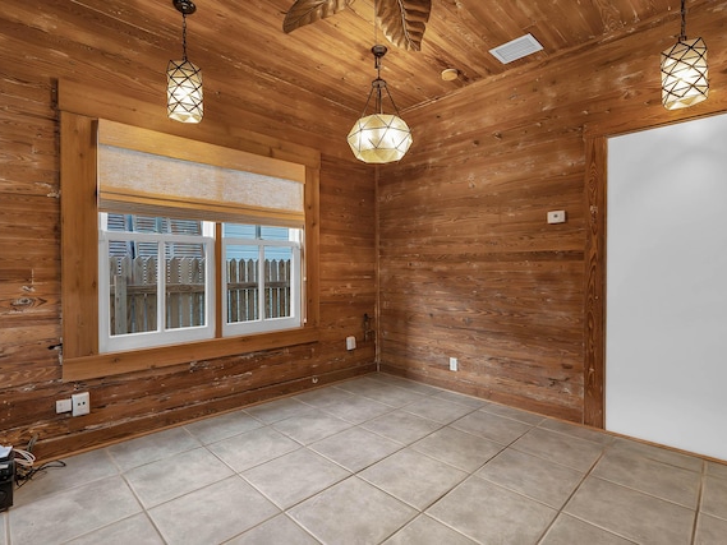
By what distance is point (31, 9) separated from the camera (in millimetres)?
2337

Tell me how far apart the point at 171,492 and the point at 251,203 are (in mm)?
2215

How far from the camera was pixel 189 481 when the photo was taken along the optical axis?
218 cm

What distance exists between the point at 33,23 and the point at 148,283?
1754 mm

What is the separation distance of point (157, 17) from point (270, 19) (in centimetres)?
75

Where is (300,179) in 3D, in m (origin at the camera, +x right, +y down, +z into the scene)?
(-0.60, -0.90, 3.71)

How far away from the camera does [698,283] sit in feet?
8.18

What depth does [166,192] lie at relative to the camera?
113 inches

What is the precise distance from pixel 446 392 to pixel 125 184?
3.24 m

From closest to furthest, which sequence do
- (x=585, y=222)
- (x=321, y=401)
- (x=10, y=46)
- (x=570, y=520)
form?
(x=570, y=520) < (x=10, y=46) < (x=585, y=222) < (x=321, y=401)

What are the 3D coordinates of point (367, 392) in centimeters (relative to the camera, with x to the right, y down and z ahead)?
(4, 117, 376)

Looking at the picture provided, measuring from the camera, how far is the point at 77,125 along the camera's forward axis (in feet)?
8.19

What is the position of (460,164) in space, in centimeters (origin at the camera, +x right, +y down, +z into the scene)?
(94, -105, 372)

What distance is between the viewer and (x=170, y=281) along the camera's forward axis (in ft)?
10.00

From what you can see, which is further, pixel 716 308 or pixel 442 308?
pixel 442 308

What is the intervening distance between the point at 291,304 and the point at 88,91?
7.49ft

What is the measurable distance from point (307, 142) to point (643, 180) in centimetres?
282

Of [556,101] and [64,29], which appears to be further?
[556,101]

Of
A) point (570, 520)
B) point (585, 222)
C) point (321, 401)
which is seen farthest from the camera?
point (321, 401)

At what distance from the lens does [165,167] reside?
288 centimetres

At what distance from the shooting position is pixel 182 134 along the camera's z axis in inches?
117

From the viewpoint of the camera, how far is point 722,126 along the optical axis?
2399 mm
